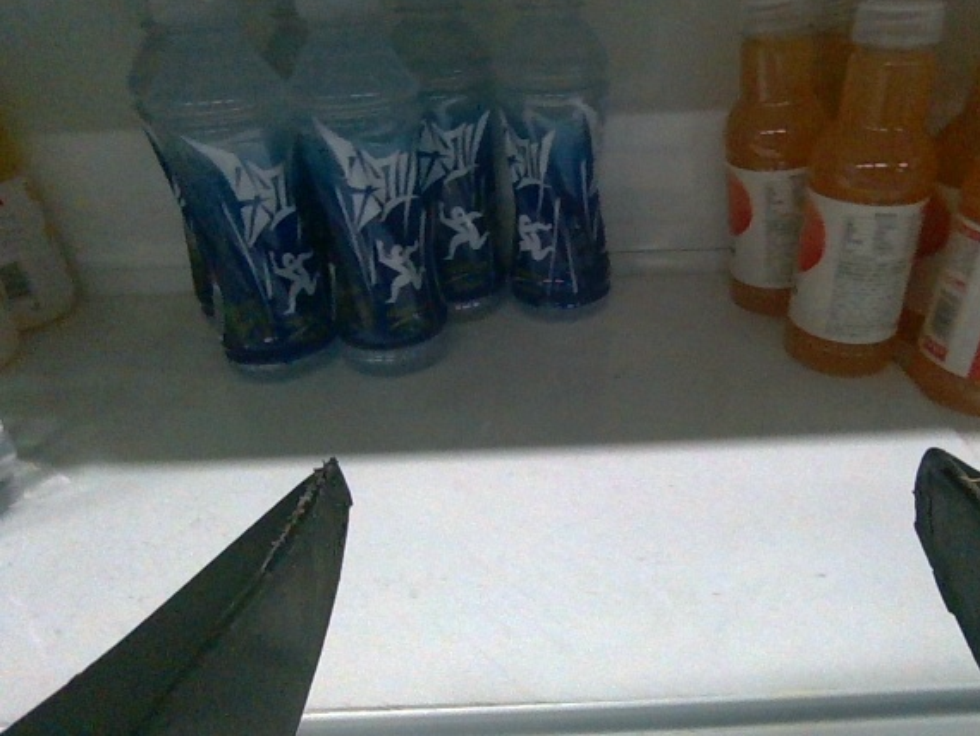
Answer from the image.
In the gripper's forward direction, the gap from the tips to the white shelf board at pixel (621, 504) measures 0.164 meters.
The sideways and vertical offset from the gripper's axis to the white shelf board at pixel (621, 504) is 0.018 meters right and 0.161 meters down.
